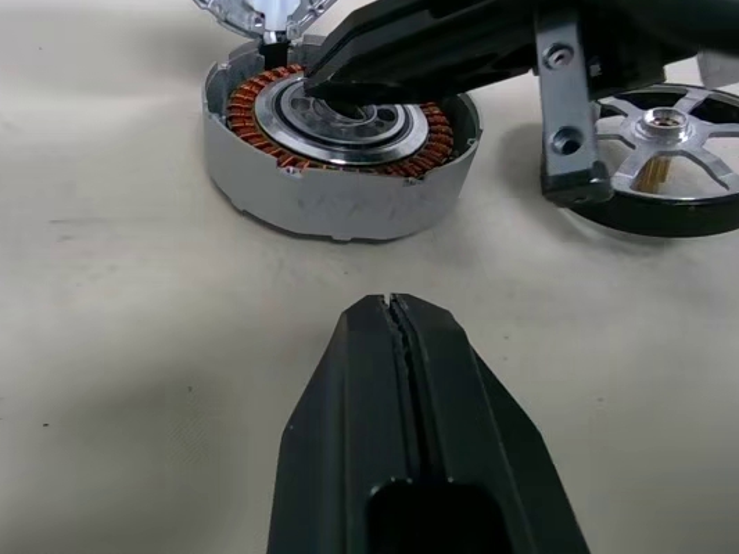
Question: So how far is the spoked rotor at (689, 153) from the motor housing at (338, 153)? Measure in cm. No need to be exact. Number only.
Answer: 12

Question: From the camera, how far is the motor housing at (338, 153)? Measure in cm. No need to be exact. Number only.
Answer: 17

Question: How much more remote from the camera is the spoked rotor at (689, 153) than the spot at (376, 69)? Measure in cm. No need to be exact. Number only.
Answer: 4

